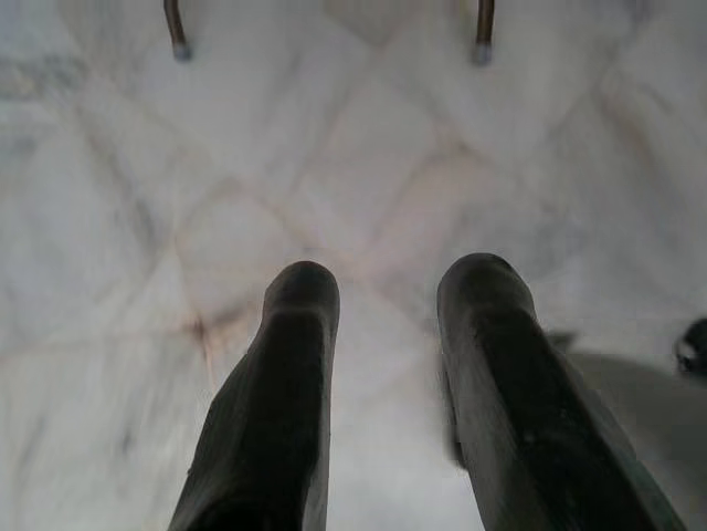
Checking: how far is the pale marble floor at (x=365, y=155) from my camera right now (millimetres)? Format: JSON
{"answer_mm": 633}
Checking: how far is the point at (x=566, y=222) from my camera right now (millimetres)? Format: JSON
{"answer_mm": 594}
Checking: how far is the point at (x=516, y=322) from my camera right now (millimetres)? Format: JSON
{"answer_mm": 73}
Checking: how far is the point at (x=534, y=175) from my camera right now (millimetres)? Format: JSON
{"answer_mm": 602}
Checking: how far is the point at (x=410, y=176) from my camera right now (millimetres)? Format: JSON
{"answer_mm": 623}
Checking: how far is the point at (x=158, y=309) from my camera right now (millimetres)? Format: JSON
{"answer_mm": 674}
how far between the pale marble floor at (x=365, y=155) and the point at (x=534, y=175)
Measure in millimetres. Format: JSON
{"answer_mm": 229}
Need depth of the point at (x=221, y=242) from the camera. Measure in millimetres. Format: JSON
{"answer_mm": 661}
